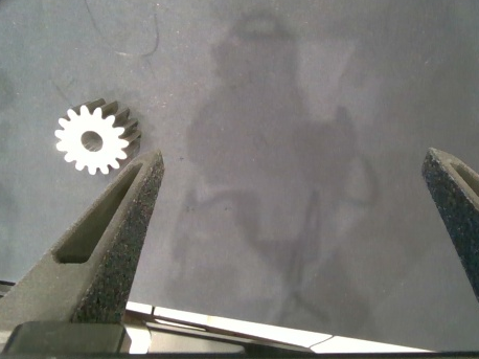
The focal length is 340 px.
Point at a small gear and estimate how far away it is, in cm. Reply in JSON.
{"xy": [100, 134], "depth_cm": 23.6}
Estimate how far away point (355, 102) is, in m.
0.26
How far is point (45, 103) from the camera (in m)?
0.26
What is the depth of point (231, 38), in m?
0.24
